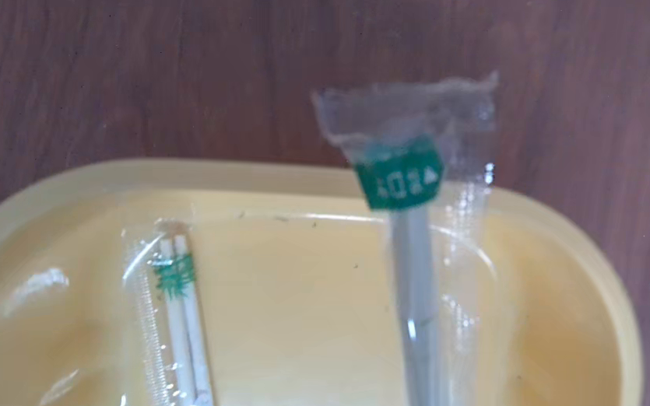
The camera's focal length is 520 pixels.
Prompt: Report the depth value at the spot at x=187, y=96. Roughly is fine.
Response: 7 in

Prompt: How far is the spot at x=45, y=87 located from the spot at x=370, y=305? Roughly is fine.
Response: 5 in

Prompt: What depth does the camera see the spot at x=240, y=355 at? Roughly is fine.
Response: 8 in

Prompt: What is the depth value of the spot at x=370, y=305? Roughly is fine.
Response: 7 in

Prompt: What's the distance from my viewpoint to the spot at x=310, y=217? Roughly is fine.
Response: 7 in

